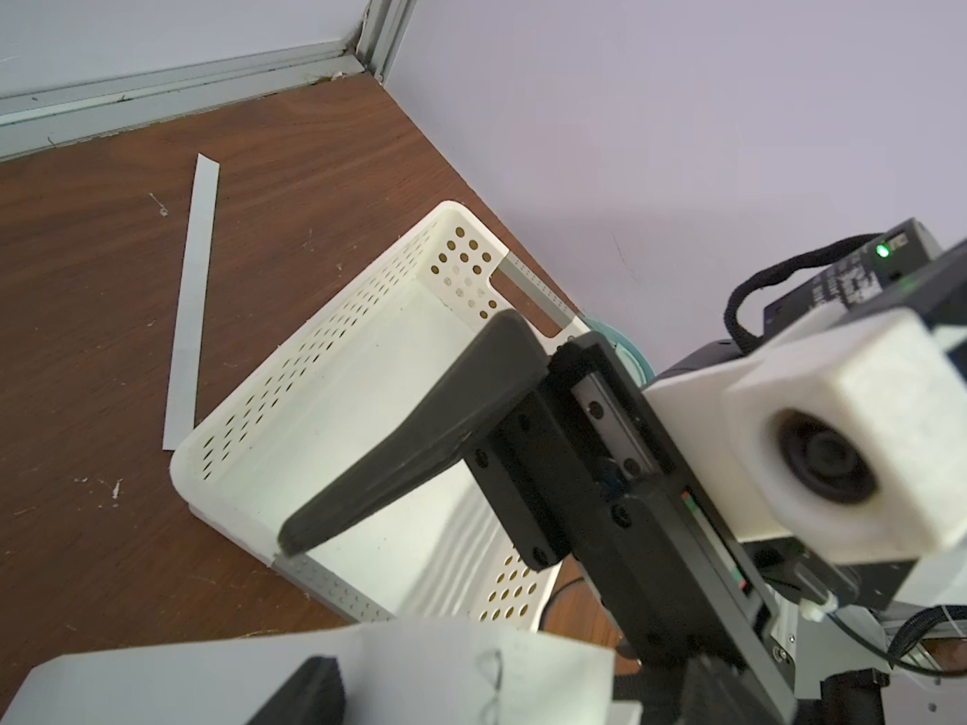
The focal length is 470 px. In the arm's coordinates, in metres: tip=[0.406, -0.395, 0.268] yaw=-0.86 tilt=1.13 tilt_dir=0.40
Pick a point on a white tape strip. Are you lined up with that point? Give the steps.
White tape strip: pixel (193, 261)
Spot straight below the gripper: (513, 656)
Error right in the picture ≈ -0.121 m
Error up in the picture ≈ 0.247 m
Picture right, in the arm's axes = (cos(yaw), sin(yaw)) = (cos(-0.86), sin(-0.86)) = (0.652, -0.758)
Picture up, in the arm's axes = (-sin(yaw), cos(yaw)) = (0.758, 0.652)
Move = error right × picture right + error up × picture up = -0.121 × (0.652, -0.758) + 0.247 × (0.758, 0.652) = (0.108, 0.253) m
New position = tip + move = (0.406, -0.395) + (0.108, 0.253) = (0.514, -0.142) m
Distance to move = √(0.108² + 0.253²) = 0.275 m
Lined up (within 0.02 m)? 0.275 ≥ 0.02, so no
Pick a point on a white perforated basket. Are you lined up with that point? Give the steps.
White perforated basket: pixel (427, 559)
Spot straight below the gripper: (513, 656)
Error right in the picture ≈ 0.082 m (measured parallel to the ground, though from here the point appears left of the landing spot)
Error up in the picture ≈ 0.080 m
Picture right, in the arm's axes = (cos(yaw), sin(yaw)) = (cos(-0.86), sin(-0.86)) = (0.652, -0.758)
Picture up, in the arm's axes = (-sin(yaw), cos(yaw)) = (0.758, 0.652)
Move = error right × picture right + error up × picture up = 0.082 × (0.652, -0.758) + 0.080 × (0.758, 0.652) = (0.114, -0.010) m
New position = tip + move = (0.406, -0.395) + (0.114, -0.010) = (0.520, -0.405) m
Distance to move = √(0.114² + (-0.010)²) = 0.114 m
Lined up (within 0.02 m)? 0.114 ≥ 0.02, so no
